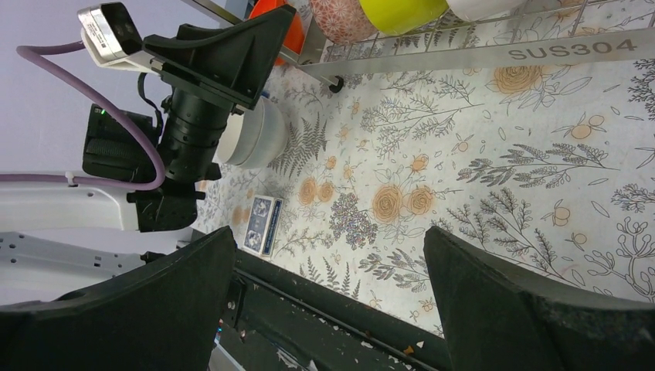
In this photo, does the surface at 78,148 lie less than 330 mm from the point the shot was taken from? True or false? false
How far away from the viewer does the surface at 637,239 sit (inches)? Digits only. 7.9
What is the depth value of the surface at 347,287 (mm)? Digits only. 372
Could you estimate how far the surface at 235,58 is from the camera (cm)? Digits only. 28.3
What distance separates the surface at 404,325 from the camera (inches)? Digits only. 12.6
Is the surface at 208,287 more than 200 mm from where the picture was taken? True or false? false
